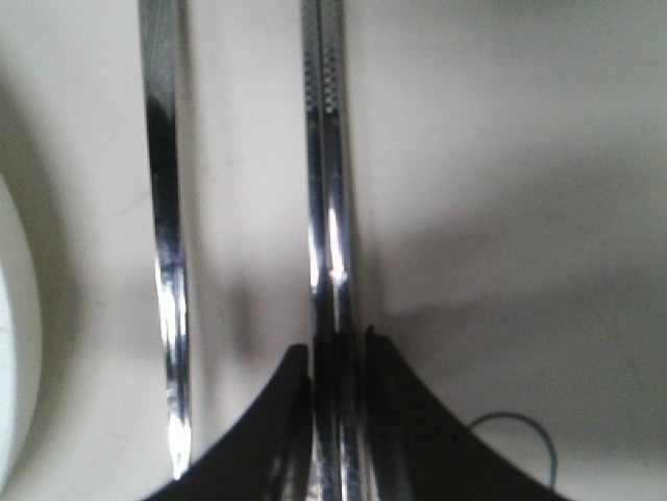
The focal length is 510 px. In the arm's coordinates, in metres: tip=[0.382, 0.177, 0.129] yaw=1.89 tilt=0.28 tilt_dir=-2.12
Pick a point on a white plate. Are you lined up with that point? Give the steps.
White plate: pixel (19, 303)
Where the gripper would land: (345, 374)
Offset right in the image ≈ -0.076 m
Offset up in the image ≈ 0.018 m
Image right, in the arm's axes = (cos(yaw), sin(yaw)) = (cos(1.89), sin(1.89)) = (-0.314, 0.949)
Image up, in the arm's axes = (-sin(yaw), cos(yaw)) = (-0.949, -0.314)
Move = offset right · image right + offset up · image up = -0.076 · (-0.314, 0.949) + 0.018 · (-0.949, -0.314) = (0.007, -0.078) m
New position = tip + move = (0.382, 0.177) + (0.007, -0.078) = (0.389, 0.099) m
Distance to move = √(0.007² + (-0.078)²) = 0.078 m
Lined up (within 0.02 m)? 0.078 ≥ 0.02, so no
